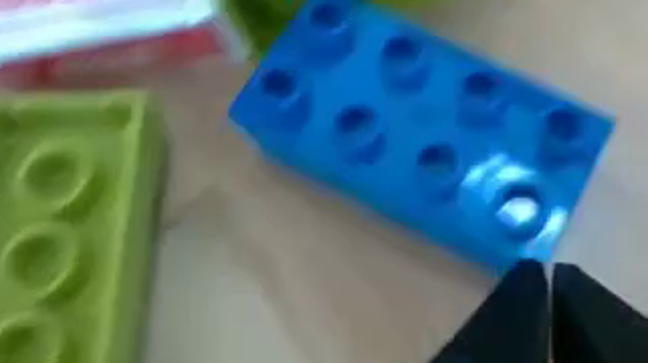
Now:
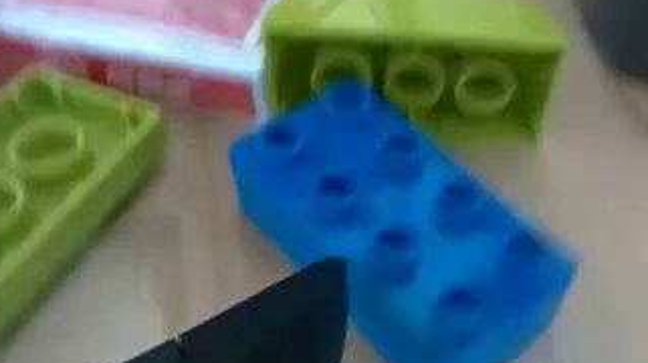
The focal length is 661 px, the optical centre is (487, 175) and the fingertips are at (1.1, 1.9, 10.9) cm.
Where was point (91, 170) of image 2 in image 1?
[114, 181]
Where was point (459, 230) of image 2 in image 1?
[491, 123]
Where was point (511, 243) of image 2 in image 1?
[549, 119]
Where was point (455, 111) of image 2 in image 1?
out of view
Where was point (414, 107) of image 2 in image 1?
out of view
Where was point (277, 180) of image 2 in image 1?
[297, 133]
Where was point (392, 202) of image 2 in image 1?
[417, 117]
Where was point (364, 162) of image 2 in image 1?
[371, 82]
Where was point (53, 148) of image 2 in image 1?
[58, 170]
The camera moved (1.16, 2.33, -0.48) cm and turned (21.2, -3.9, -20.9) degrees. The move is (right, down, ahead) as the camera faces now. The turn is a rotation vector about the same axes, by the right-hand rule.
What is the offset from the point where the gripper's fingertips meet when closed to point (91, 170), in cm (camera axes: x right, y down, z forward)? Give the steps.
Match in image 1: (114, 181)
Lens distortion: small
Without the rotation = (114, 181) rotated by (-21.2, 3.9, 20.9) degrees = (137, 296)
Parallax in y = 296 - 170 = 126 px
Pixels from centre = 296 - 175 = 121 px
Depth = (focal length · move down - pixels from centre · move ahead) / parallax = (661 · 2.33 - 121 · (-0.48)) / 126 = (1540.13 - (-58.08)) / 126 = 1598.21 / 126 = 12.7 cm
Right of the camera = (x - centre x) · depth / focal length = (91 - 487) · 12.7 / 661 = -7.6 cm
Down from the camera = (y - centre y) · depth / focal length = (170 - 175) · 12.7 / 661 = -0.1 cm
Offset = (right, down, depth) - fingertips = (-7.6, -0.1, 12.7) - (1.1, 1.9, 10.9) = (-8.7, -2.0, 1.8) cm
Between the fingers? no
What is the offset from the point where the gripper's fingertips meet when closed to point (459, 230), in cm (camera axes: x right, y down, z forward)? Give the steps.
Match in image 1: (491, 123)
Lens distortion: small
Without the rotation = (491, 123) rotated by (-21.2, 3.9, 20.9) degrees = (510, 382)
Parallax in y = 382 - 230 = 152 px
Pixels from centre = 382 - 175 = 207 px
Depth = (focal length · move down - pixels from centre · move ahead) / parallax = (661 · 2.33 - 207 · (-0.48)) / 152 = (1540.13 - (-99.36)) / 152 = 1639.49 / 152 = 10.8 cm
Right of the camera = (x - centre x) · depth / focal length = (459 - 487) · 10.8 / 661 = -0.5 cm
Down from the camera = (y - centre y) · depth / focal length = (230 - 175) · 10.8 / 661 = 0.9 cm
Offset = (right, down, depth) - fingertips = (-0.5, 0.9, 10.8) - (1.1, 1.9, 10.9) = (-1.6, -1.0, -0.1) cm
Between the fingers? yes
